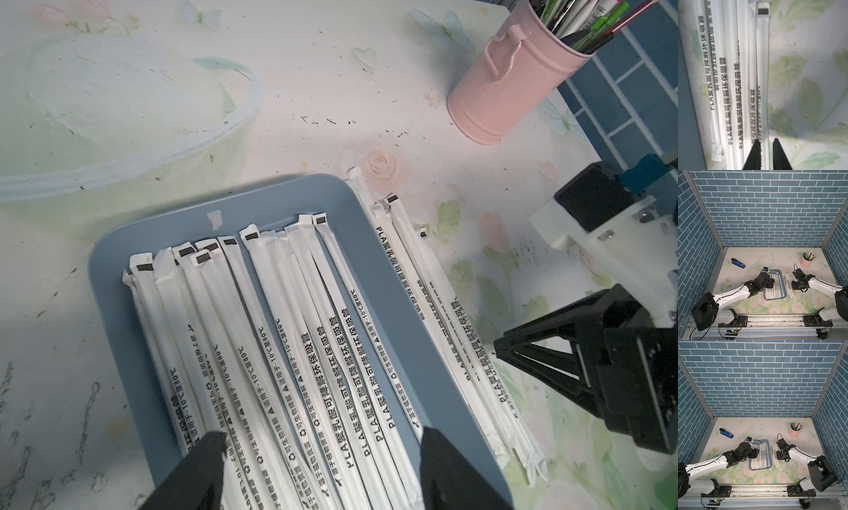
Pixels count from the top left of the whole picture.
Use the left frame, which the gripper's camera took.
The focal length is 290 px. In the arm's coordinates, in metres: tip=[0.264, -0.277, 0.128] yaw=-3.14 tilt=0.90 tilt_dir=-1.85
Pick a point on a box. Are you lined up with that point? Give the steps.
Box: at (106, 271)
Spot straight below the gripper: (268, 415)
Offset right in the image ≈ -0.103 m
Offset up in the image ≈ 0.075 m
Image right, in the arm's axes = (cos(yaw), sin(yaw)) = (cos(-3.14), sin(-3.14)) = (-1.000, -0.002)
Image up, in the arm's axes = (-sin(yaw), cos(yaw)) = (0.002, -1.000)
Move = offset right × image right + offset up × image up = -0.103 × (-1.000, -0.002) + 0.075 × (0.002, -1.000) = (0.103, -0.075) m
New position = tip + move = (0.264, -0.277) + (0.103, -0.075) = (0.367, -0.352) m
Distance to move = √(0.103² + (-0.075)²) = 0.127 m
Lined up (within 0.02 m)? 0.127 ≥ 0.02, so no
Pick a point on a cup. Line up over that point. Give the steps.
Cup: at (498, 93)
Spot straight below the gripper: (268, 415)
Offset right in the image ≈ 0.231 m
Offset up in the image ≈ 0.305 m
Image right, in the arm's axes = (cos(yaw), sin(yaw)) = (cos(-3.14), sin(-3.14)) = (-1.000, -0.002)
Image up, in the arm's axes = (-sin(yaw), cos(yaw)) = (0.002, -1.000)
Move = offset right × image right + offset up × image up = 0.231 × (-1.000, -0.002) + 0.305 × (0.002, -1.000) = (-0.230, -0.305) m
New position = tip + move = (0.264, -0.277) + (-0.230, -0.305) = (0.034, -0.582) m
Distance to move = √((-0.230)² + (-0.305)²) = 0.382 m
Lined up to begin with (within 0.02 m)? 0.382 ≥ 0.02, so no
